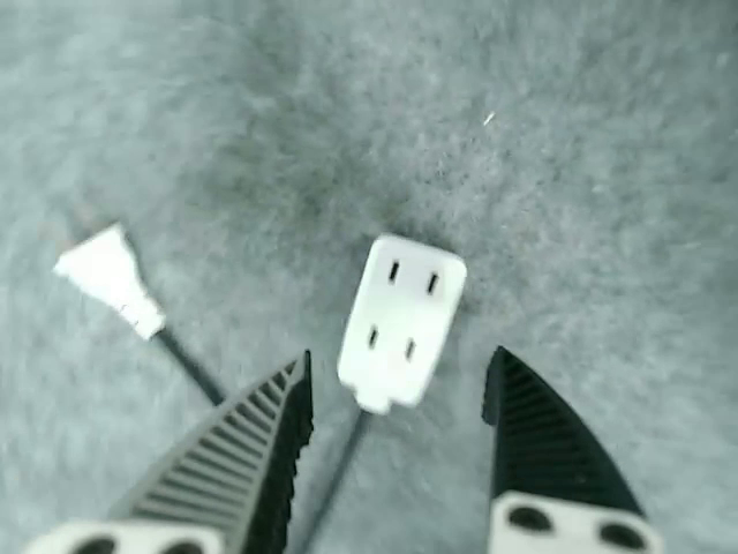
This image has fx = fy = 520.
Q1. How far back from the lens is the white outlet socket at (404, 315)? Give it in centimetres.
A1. About 15.9 cm from the camera.

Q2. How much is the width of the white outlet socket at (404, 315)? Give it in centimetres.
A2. About 3.0 cm.

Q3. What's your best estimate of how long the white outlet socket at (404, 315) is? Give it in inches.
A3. It's about 2.3 in long.

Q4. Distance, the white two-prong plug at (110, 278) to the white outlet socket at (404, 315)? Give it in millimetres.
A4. Around 108 mm, point to point.

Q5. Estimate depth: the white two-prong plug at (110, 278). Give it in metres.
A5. Roughly 0.187 m from the viewpoint.

